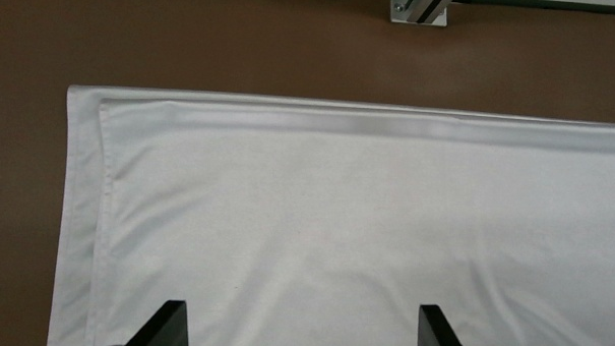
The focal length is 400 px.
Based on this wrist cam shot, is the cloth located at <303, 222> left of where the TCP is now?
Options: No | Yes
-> Yes
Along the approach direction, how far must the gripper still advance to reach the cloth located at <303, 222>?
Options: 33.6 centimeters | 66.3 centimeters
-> 33.6 centimeters
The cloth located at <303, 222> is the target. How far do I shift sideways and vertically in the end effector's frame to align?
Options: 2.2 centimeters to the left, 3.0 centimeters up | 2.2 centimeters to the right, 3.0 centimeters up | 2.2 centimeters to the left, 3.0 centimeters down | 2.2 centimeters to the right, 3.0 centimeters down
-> 2.2 centimeters to the left, 3.0 centimeters down
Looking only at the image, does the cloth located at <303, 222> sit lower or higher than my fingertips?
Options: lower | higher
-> higher
